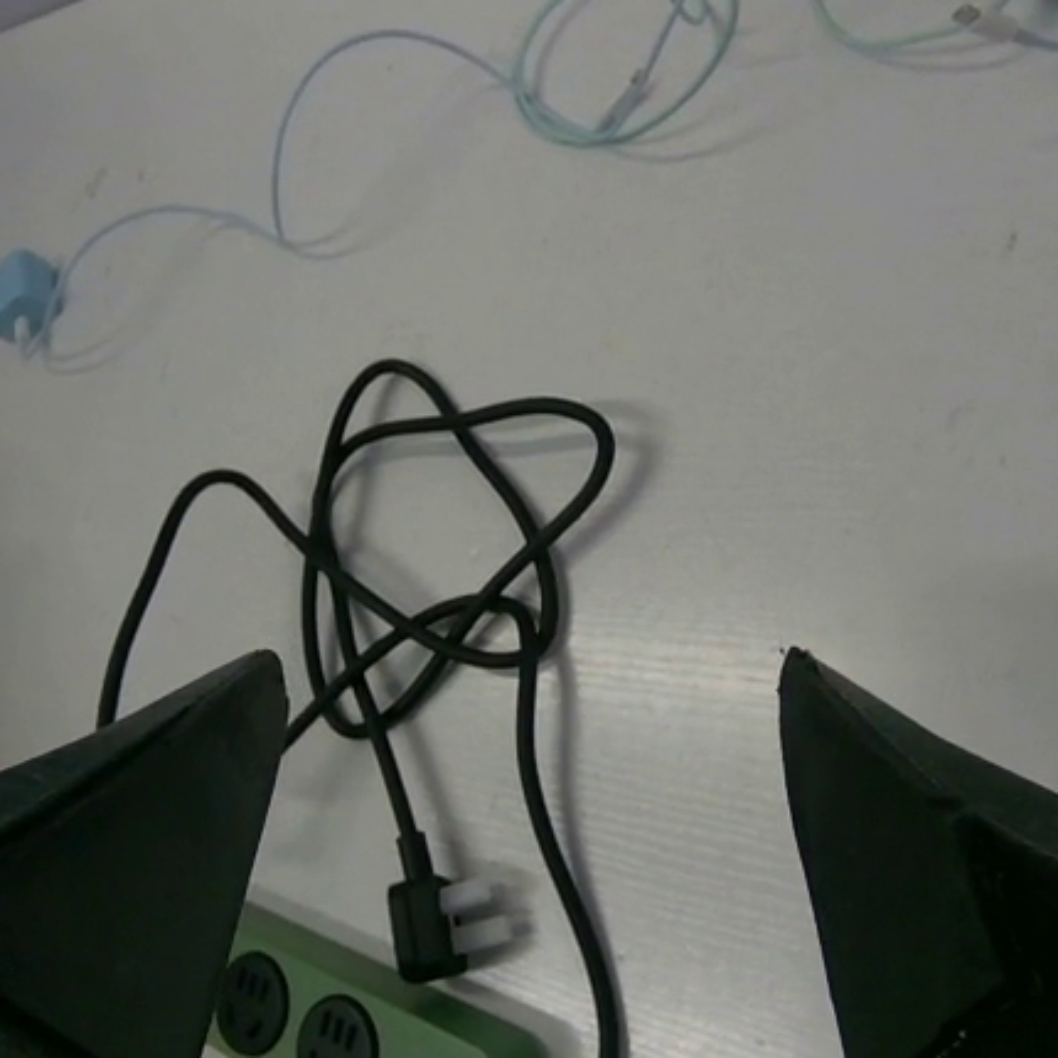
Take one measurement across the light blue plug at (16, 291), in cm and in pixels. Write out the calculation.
Physical size ≈ 5.8 cm
Endpoints: (0, 338), (31, 253)
Apparent size = √((31 - 0)² + (338 - 253)²) = 90 px
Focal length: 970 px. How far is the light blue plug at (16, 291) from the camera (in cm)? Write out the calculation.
Distance = focal length × physical size / apparent size = 970 × 5.8 / 90 = 62.5 cm
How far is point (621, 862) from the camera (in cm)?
34.7
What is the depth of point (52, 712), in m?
0.516
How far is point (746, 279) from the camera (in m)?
0.387
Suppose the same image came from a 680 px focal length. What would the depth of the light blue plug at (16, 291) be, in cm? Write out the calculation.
Distance = focal length × physical size / apparent size = 680 × 5.8 / 90 = 43.8 cm
